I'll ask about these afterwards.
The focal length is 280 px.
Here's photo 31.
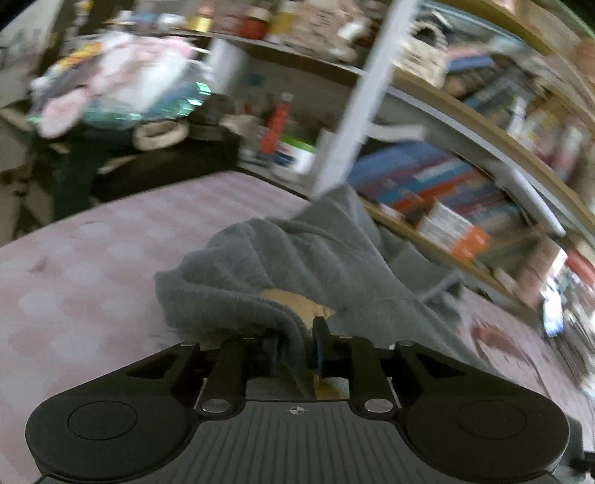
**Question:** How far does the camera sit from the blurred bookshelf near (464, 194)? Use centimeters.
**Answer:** 53.1

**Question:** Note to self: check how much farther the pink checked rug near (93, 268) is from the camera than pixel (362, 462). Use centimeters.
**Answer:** 14.7

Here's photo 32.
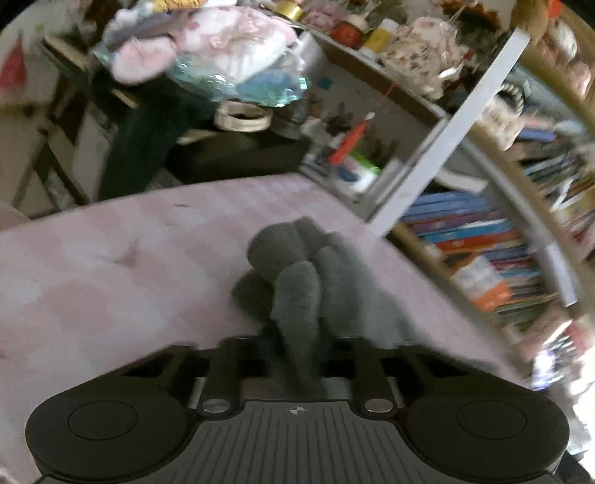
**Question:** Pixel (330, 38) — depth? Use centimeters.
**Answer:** 50.3

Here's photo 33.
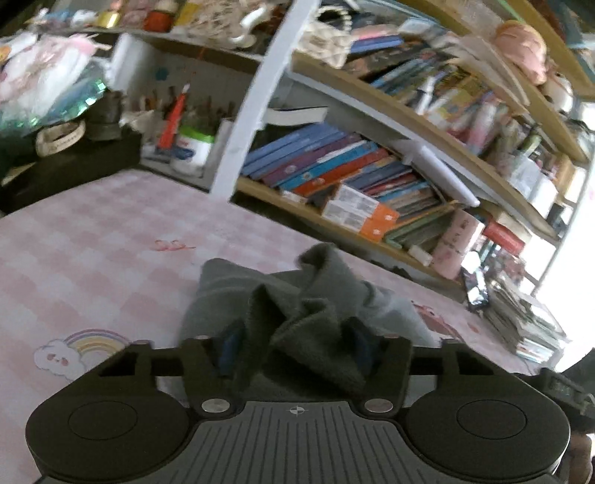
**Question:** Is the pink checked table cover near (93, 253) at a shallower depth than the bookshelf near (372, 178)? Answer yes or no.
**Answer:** yes

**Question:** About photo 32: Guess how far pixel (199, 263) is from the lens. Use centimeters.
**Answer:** 18.8

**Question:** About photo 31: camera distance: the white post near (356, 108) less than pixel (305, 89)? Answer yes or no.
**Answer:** yes

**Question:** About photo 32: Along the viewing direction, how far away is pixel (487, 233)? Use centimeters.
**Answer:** 54.7

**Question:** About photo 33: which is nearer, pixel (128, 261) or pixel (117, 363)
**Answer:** pixel (117, 363)

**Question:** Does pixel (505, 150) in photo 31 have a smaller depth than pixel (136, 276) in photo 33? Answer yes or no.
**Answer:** no

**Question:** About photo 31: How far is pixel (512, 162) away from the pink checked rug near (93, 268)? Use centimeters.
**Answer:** 79.1

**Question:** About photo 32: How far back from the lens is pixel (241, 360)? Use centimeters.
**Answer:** 8.3

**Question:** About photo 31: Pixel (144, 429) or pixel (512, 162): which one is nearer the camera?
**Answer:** pixel (144, 429)

